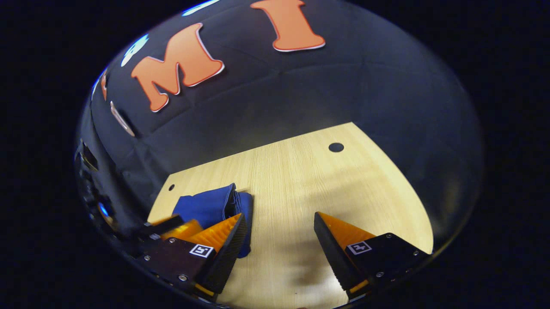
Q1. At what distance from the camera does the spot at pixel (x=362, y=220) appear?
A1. 227 millimeters

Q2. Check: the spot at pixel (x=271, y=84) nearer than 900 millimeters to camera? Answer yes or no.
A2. yes

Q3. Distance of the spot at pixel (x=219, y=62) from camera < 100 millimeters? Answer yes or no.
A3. no

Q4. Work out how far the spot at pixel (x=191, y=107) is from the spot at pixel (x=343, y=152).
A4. 550 millimeters

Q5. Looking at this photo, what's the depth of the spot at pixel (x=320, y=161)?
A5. 402 millimeters

